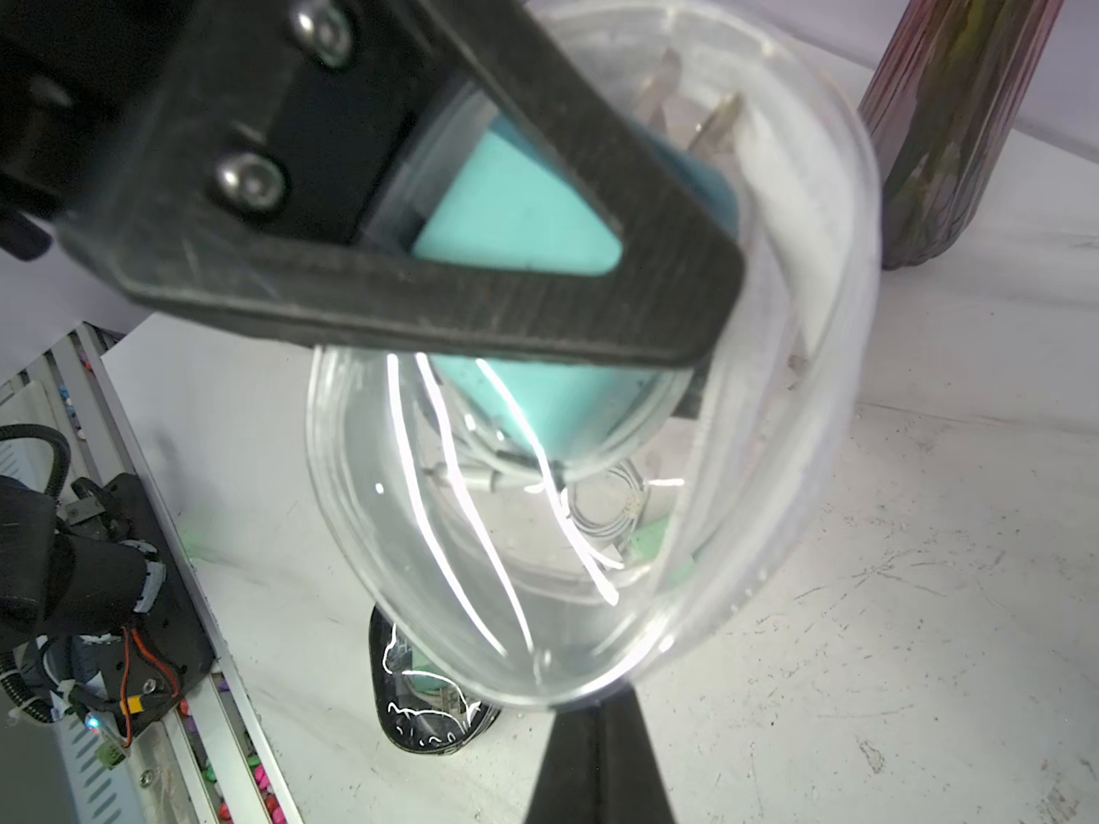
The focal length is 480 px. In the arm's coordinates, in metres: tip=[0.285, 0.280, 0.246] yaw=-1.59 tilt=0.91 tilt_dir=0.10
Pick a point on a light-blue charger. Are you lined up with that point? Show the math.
Light-blue charger: pixel (523, 223)
Where the gripper would land, going straight down: (650, 674)
Gap right in the image ≈ -0.001 m
Gap up in the image ≈ 0.057 m
Image right, in the arm's axes = (cos(yaw), sin(yaw)) = (cos(-1.59), sin(-1.59)) = (-0.019, -1.000)
Image up, in the arm's axes = (-sin(yaw), cos(yaw)) = (1.000, -0.019)
Move = gap right * image right + gap up * image up = -0.001 * (-0.019, -1.000) + 0.057 * (1.000, -0.019) = (0.057, 0.000) m
New position = tip + move = (0.285, 0.280) + (0.057, 0.000) = (0.342, 0.280) m
Length of the move = sqrt(0.057^2 + 0.000^2) = 0.057 m
Lined up (within 0.02 m)? 0.057 >= 0.02, so no
